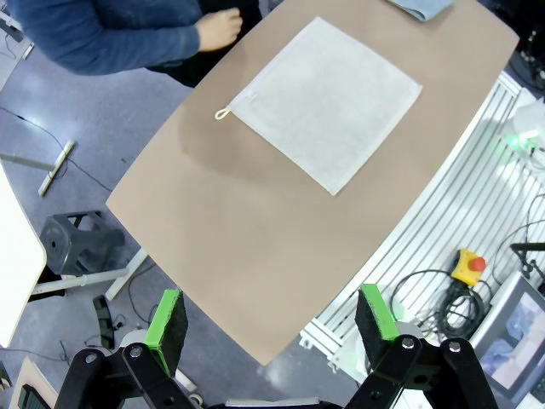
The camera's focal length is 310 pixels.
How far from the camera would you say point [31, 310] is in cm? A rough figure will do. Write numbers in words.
One hundred eighty-seven centimetres.
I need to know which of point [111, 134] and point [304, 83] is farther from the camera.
Point [111, 134].
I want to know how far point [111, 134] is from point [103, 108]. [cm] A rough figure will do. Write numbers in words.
Twenty-three centimetres.
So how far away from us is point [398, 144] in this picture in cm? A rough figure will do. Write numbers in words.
Sixty-six centimetres.
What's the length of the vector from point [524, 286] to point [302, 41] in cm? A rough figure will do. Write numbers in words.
Ninety-one centimetres.
